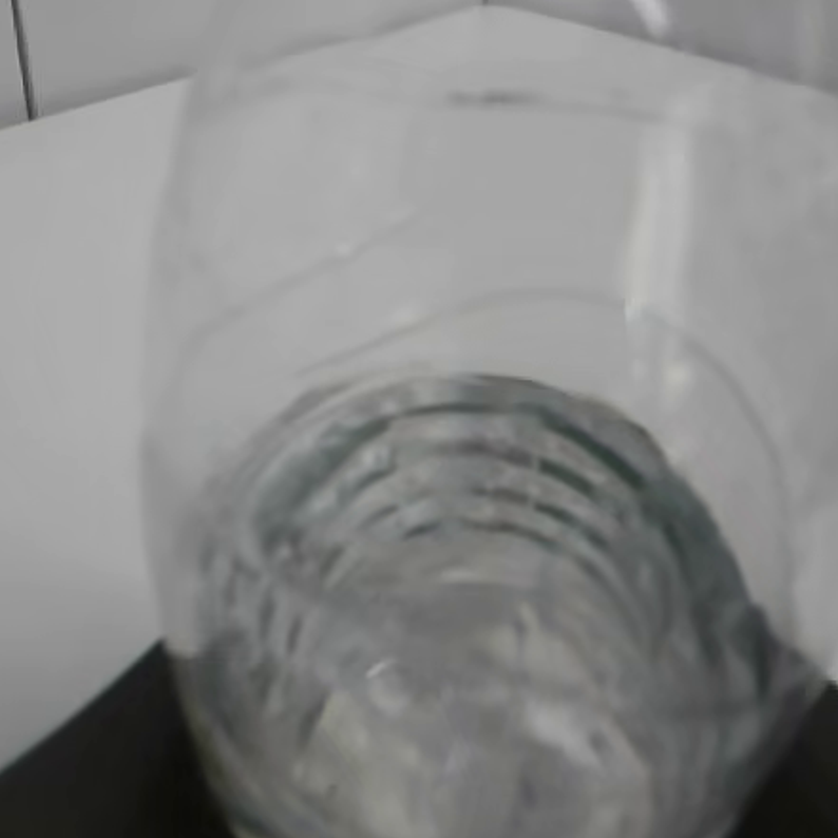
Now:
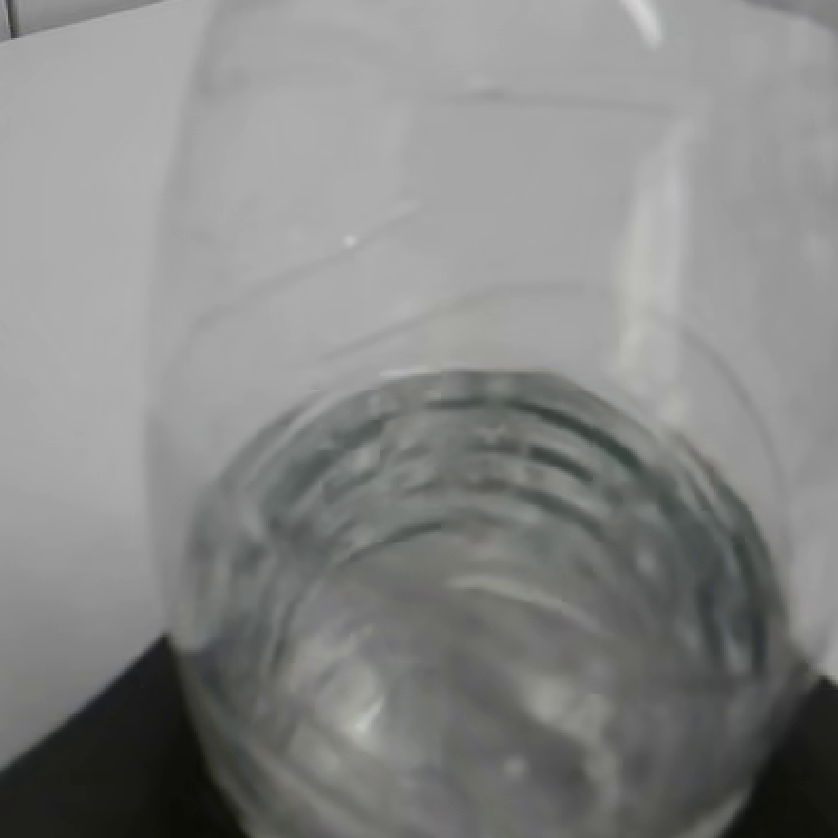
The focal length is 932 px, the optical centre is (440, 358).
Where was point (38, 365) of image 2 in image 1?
[57, 445]
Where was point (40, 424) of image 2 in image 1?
[59, 503]
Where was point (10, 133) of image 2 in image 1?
[28, 216]
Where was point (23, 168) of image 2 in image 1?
[41, 249]
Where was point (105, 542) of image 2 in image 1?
[121, 619]
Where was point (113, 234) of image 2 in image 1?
[126, 313]
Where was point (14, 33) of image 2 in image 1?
[30, 116]
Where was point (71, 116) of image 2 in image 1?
[86, 197]
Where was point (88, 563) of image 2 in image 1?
[105, 640]
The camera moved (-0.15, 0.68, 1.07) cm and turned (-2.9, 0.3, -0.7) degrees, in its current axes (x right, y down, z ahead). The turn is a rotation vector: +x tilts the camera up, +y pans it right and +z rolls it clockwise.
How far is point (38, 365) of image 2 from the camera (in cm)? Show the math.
Same point in image 1: (57, 445)
Lens distortion: small
Without the rotation = (57, 445) rotated by (2.9, -0.3, 0.7) degrees = (52, 393)
Disparity in y = 393 − 365 = 28 px
Pixels from centre = 393 − 358 = 35 px
Depth = (focal length × move down − pixels from centre × move ahead) ÷ disparity = (932 × 0.68 − 35 × 1.07) ÷ 28 = (633.76 − 37.45) ÷ 28 = 596.31 ÷ 28 = 21.3 cm
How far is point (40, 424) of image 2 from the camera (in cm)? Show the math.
Same point in image 1: (59, 503)
Lens distortion: small
Without the rotation = (59, 503) rotated by (2.9, -0.3, 0.7) degrees = (54, 451)
Disparity in y = 451 − 424 = 27 px
Pixels from centre = 451 − 358 = 93 px
Depth = (focal length × move down − pixels from centre × move ahead) ÷ disparity = (932 × 0.68 − 93 × 1.07) ÷ 27 = (633.76 − 99.51) ÷ 27 = 534.25 ÷ 27 = 19.8 cm
